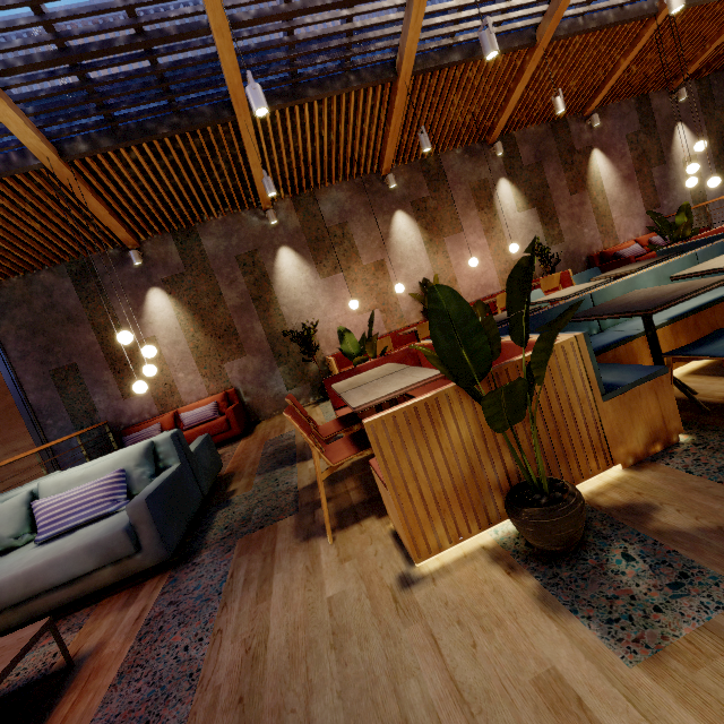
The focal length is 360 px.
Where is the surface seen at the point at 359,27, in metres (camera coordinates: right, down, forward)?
(-0.04, -4.69, 5.08)

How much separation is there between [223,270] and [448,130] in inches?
221

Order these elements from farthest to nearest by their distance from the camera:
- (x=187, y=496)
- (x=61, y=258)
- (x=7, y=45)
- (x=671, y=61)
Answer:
(x=671, y=61), (x=61, y=258), (x=7, y=45), (x=187, y=496)

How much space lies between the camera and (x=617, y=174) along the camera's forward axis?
29.8ft

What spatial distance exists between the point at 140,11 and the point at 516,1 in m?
27.6

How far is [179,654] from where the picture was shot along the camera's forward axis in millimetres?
1816

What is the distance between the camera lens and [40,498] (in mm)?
3111

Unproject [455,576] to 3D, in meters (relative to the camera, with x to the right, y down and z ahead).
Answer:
(0.43, 0.99, 1.68)

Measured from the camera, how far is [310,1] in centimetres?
462

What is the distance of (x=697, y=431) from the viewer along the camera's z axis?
6.86ft

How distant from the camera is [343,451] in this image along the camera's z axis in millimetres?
2484

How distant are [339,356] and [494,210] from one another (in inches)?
197

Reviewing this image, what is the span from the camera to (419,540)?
5.84 feet

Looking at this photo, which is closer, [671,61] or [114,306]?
[114,306]

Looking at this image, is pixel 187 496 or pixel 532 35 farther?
pixel 532 35

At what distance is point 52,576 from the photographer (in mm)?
2463

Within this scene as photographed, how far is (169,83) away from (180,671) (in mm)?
6245

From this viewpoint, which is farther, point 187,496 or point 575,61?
point 575,61

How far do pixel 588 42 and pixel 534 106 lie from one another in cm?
128

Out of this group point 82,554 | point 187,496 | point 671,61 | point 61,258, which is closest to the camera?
point 82,554

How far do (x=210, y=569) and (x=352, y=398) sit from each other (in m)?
1.53

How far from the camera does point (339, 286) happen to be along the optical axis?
7871 mm

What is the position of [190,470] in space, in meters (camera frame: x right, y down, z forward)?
(-1.70, 1.07, 3.60)
